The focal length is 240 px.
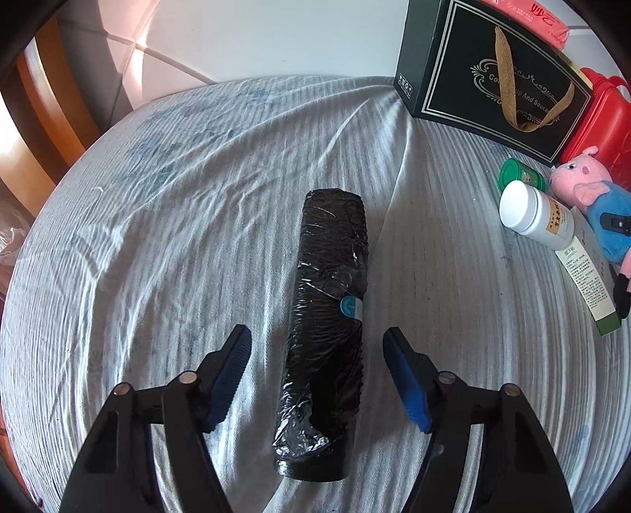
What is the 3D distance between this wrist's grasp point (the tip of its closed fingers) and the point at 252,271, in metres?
0.05

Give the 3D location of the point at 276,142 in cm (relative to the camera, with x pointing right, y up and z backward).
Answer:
(-3.6, 11.5, -20.2)

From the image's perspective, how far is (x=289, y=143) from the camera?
0.20 m

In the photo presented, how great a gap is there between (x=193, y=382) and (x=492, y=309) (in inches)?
7.07

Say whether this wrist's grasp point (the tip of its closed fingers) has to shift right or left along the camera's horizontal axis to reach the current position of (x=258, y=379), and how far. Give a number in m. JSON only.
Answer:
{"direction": "left", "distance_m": 0.030}

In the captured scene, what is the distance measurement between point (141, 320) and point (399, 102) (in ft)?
1.17

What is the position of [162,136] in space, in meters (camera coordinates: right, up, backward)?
(-0.188, 0.161, -0.222)

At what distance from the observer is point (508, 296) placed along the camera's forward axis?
5.47 inches

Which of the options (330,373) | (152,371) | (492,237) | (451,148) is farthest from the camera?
(451,148)

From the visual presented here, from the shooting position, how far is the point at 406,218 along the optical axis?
16.5 cm

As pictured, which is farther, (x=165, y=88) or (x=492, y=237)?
(x=165, y=88)

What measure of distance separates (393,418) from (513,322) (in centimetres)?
11.2

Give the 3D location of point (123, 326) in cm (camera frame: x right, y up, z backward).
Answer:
(-13.3, -4.1, -12.6)

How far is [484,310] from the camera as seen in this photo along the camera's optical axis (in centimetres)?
13.5

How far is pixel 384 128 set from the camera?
216 mm

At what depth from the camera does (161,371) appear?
11.6cm

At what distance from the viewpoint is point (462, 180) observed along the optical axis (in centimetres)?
18.9

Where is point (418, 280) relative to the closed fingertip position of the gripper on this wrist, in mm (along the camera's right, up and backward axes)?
(66, 26, -14)

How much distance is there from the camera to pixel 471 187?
18.6cm

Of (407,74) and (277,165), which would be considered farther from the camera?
(407,74)

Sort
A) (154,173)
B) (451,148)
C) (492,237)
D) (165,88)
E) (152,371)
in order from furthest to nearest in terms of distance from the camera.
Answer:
1. (165,88)
2. (451,148)
3. (154,173)
4. (492,237)
5. (152,371)

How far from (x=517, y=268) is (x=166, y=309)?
0.27 meters

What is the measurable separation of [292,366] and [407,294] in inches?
3.36

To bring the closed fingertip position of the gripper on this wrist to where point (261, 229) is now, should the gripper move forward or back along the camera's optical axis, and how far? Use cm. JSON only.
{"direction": "forward", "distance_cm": 2.9}

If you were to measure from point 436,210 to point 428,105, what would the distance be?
6.23 inches

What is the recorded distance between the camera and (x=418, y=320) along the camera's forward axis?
0.438 feet

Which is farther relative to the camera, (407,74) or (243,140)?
(407,74)
